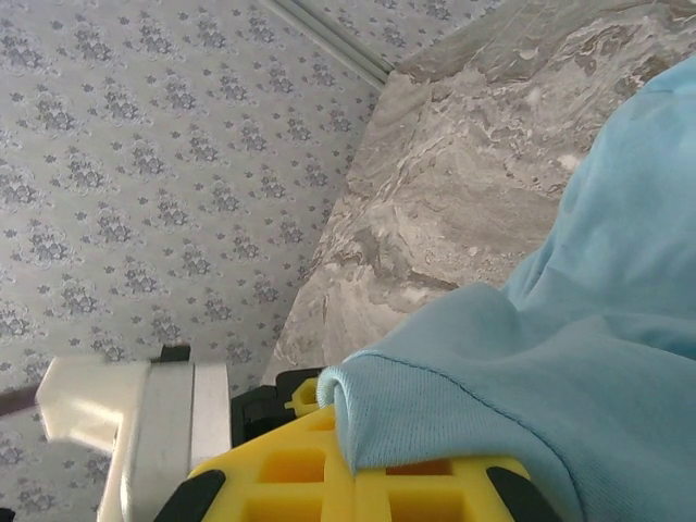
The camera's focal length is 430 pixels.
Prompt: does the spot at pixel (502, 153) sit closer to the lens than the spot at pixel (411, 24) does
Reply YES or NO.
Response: YES.

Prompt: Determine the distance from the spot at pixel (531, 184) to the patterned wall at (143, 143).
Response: Approximately 559 millimetres.

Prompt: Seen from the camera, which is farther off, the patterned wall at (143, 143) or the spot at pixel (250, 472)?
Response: The patterned wall at (143, 143).

